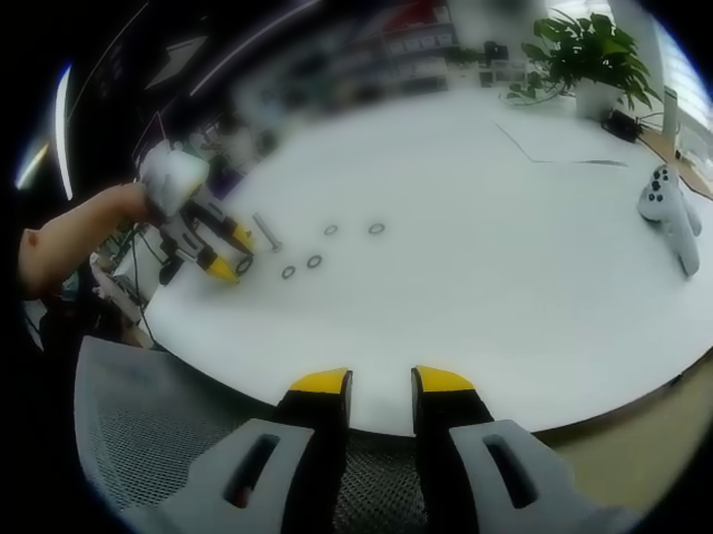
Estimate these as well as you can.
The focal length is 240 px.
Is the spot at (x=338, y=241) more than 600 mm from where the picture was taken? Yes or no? No
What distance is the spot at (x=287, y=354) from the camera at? Estimated at 186 mm.
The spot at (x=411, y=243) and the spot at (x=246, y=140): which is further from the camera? That's the spot at (x=246, y=140).
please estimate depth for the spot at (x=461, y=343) Roughly 147 mm.
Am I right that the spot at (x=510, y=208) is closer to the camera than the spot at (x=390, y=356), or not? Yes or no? No
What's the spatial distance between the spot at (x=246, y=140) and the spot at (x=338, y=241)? They're about 2603 mm apart.
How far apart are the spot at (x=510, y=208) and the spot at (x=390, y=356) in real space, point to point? Best guess: 196 mm.
